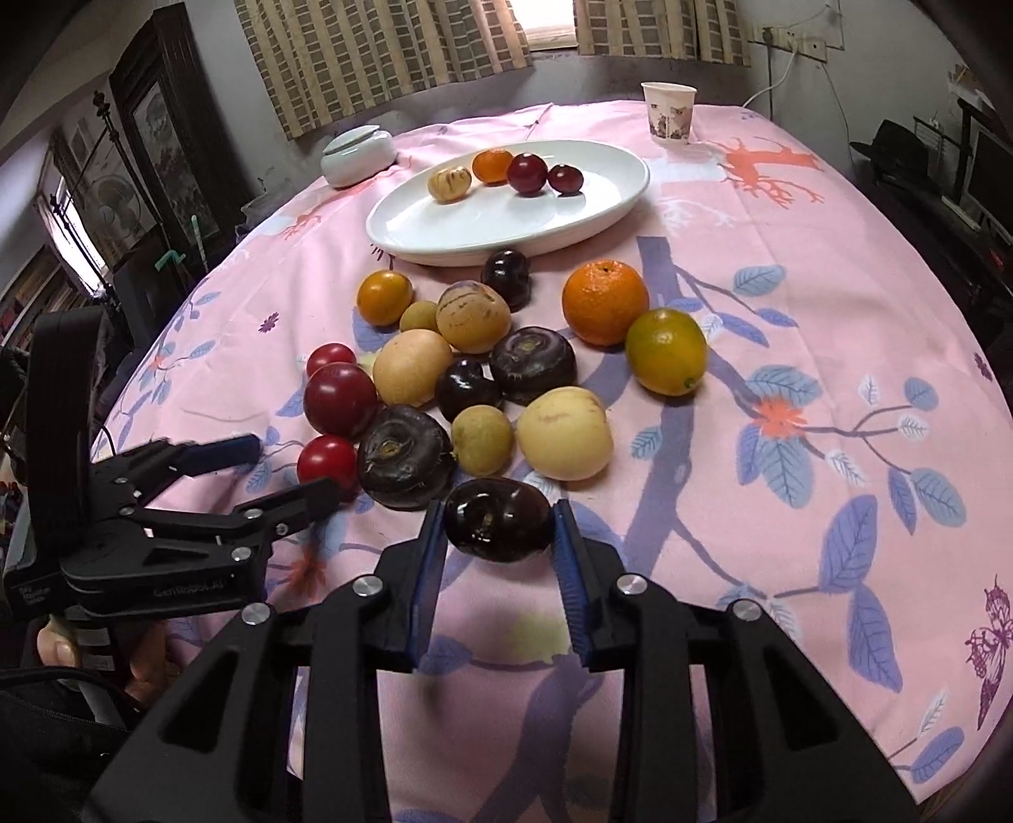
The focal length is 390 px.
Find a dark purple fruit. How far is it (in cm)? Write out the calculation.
Pixel: (497, 520)
Opposite edges: (443, 520), (553, 520)
Apparent size = 553 - 443 = 110 px
Actual size ≈ 3.2 cm
Distance from the camera = focal length × actual size / apparent size = 390 × 3.2 / 110 = 11.3 cm
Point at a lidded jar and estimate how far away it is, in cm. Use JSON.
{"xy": [358, 156], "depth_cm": 50.8}
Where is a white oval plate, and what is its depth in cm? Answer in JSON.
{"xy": [602, 213], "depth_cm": 22.4}
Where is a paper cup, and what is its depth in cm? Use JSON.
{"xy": [668, 114], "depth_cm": 34.3}
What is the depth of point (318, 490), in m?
0.155
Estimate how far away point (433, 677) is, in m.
0.105
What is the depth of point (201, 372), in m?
0.301
